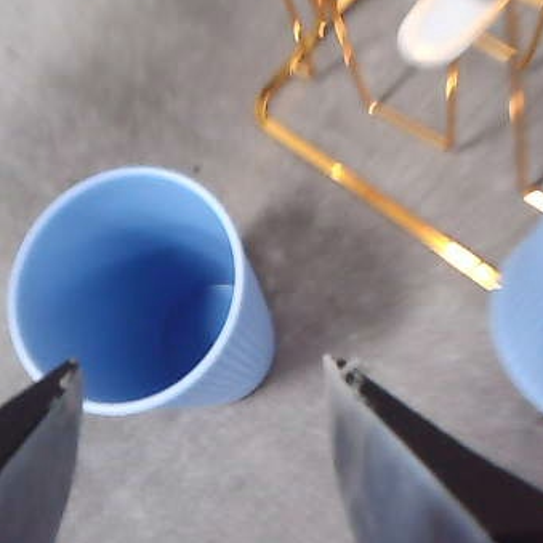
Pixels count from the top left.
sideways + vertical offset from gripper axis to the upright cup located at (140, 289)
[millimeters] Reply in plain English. Aligning the claw with the upright cup located at (140, 289) in the tool frame takes 34 millimeters to the left and 61 millimeters down.
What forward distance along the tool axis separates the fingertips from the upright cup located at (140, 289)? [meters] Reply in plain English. Depth-wise, along the approach, the upright cup located at (140, 289) lies in front of the fingers by 0.180 meters.
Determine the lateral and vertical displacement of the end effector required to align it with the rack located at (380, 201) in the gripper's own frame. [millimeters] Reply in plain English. To line the gripper up with the rack located at (380, 201) in its own frame, it should move 74 millimeters to the right and 30 millimeters down.
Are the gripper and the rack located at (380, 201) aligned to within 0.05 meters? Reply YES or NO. NO.
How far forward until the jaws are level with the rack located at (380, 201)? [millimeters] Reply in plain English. The axial distance from the jaws to the rack located at (380, 201) is 207 millimeters.
